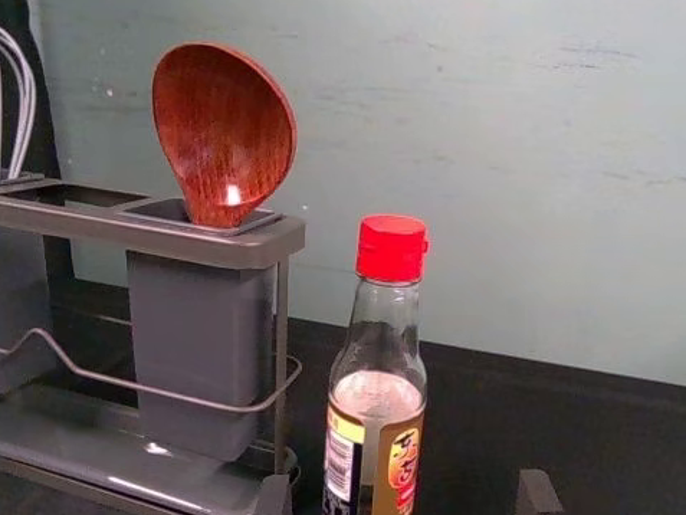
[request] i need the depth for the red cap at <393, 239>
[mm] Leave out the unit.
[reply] 222
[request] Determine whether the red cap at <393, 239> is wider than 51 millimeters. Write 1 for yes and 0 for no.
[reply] 0
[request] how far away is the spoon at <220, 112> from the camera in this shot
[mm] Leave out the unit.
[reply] 223
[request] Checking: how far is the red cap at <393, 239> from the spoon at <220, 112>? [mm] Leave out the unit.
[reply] 84
